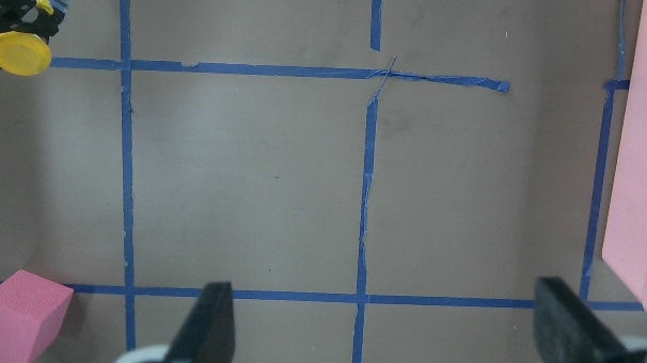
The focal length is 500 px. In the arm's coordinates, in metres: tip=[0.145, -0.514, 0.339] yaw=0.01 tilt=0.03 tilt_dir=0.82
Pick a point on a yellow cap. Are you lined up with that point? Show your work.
Yellow cap: pixel (25, 51)
Spot straight below the gripper: (353, 142)
Offset right in the image ≈ -0.235 m
Offset up in the image ≈ 0.091 m
Image right, in the arm's axes = (cos(yaw), sin(yaw)) = (cos(0.01), sin(0.01)) = (1.000, 0.010)
Image up, in the arm's axes = (-sin(yaw), cos(yaw)) = (-0.010, 1.000)
Move = offset right · image right + offset up · image up = -0.235 · (1.000, 0.010) + 0.091 · (-0.010, 1.000) = (-0.236, 0.089) m
New position = tip + move = (0.145, -0.514) + (-0.236, 0.089) = (-0.091, -0.425) m
Length of the move = √((-0.236)² + 0.089²) = 0.252 m
Lined up (within 0.02 m)? 0.252 ≥ 0.02, so no
